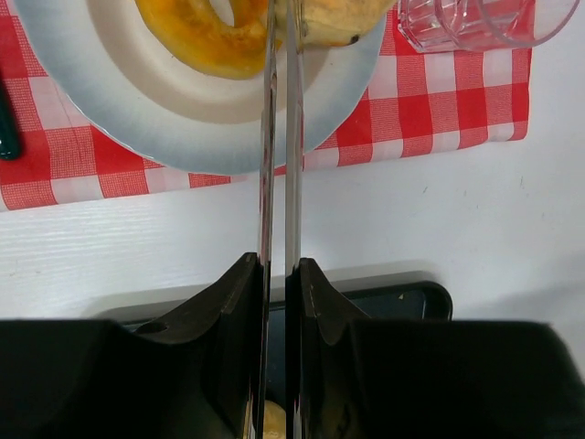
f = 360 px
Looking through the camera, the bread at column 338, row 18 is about 17.3cm away.
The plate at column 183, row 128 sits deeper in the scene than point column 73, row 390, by 18.9cm.
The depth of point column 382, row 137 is 28.5cm.
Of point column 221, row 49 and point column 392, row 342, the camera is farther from point column 221, row 49.
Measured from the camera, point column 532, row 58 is 32.4cm away.
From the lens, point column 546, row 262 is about 40.6cm away.
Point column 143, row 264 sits 27.2cm from the camera.
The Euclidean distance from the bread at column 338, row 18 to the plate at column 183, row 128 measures 10.9cm.
